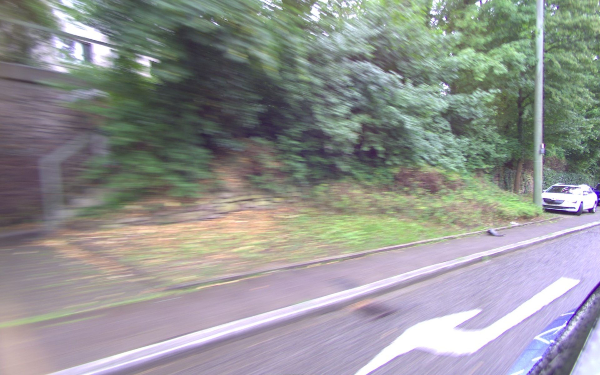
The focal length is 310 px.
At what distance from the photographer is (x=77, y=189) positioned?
7198 mm

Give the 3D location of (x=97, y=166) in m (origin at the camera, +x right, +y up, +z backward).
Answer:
(-3.93, 0.33, -6.15)

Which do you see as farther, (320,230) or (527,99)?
(527,99)

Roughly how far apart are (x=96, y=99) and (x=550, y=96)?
20.6 m

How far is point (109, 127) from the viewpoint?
18.6ft

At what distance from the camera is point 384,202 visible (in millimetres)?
9243

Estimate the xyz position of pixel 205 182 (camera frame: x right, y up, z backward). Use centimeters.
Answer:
(-204, 4, -698)

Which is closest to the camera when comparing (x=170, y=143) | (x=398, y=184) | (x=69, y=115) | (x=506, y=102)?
(x=170, y=143)

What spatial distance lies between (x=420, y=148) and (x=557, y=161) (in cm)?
1887

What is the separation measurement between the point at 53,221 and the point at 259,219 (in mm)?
4016

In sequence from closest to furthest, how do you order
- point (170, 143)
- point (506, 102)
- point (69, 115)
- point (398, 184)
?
point (170, 143) → point (69, 115) → point (398, 184) → point (506, 102)

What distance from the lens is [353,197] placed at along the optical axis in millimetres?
8656

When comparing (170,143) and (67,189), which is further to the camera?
(67,189)

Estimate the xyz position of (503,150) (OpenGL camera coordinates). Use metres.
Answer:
(10.19, 1.59, -15.19)

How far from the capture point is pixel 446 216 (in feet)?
29.1

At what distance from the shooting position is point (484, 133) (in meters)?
15.0

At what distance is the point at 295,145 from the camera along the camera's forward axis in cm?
828

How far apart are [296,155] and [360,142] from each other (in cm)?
340

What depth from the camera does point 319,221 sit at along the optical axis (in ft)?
24.6

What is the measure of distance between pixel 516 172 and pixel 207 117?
65.0ft

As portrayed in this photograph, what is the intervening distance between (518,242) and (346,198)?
4.41 meters

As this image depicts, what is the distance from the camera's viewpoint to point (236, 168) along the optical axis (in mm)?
7479

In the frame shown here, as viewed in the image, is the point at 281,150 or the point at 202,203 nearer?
the point at 202,203
